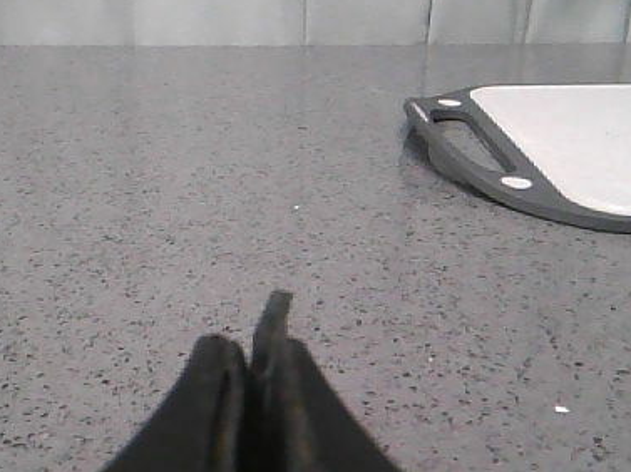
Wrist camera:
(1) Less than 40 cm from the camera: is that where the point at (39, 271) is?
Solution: yes
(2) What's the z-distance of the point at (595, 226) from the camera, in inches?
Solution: It's roughly 15 in from the lens.
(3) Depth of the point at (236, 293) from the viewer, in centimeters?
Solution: Looks like 33 cm.
